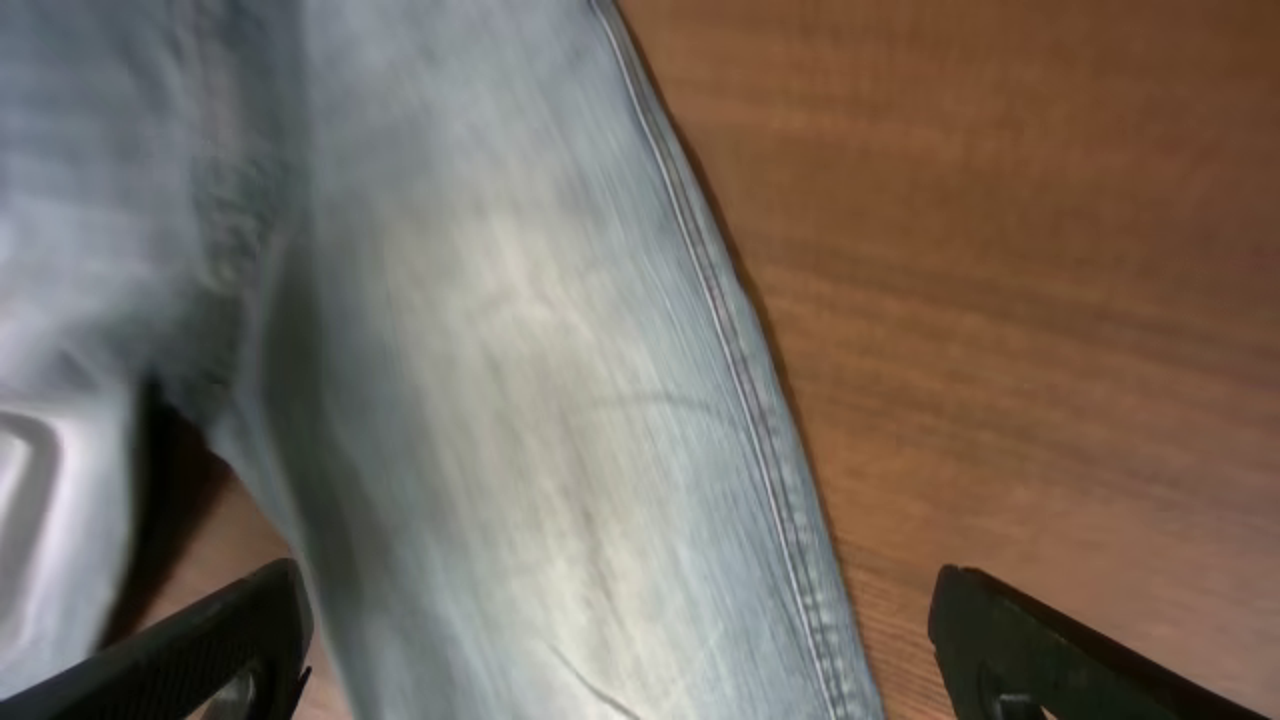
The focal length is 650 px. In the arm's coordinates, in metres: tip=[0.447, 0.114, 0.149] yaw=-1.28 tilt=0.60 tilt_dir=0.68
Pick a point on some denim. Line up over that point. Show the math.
Denim: pixel (357, 227)
Where the gripper would land: (741, 497)
Error right in the image ≈ -0.184 m
Error up in the image ≈ 0.123 m
Image right, in the arm's axes = (cos(yaw), sin(yaw)) = (cos(-1.28), sin(-1.28)) = (0.287, -0.958)
Image up, in the arm's axes = (-sin(yaw), cos(yaw)) = (0.958, 0.287)
Move = error right * image right + error up * image up = -0.184 * (0.287, -0.958) + 0.123 * (0.958, 0.287) = (0.065, 0.212) m
New position = tip + move = (0.447, 0.114) + (0.065, 0.212) = (0.512, 0.326) m
Length of the move = sqrt(0.065^2 + 0.212^2) = 0.222 m
Lined up before the move (within 0.02 m)? 0.222 >= 0.02, so no
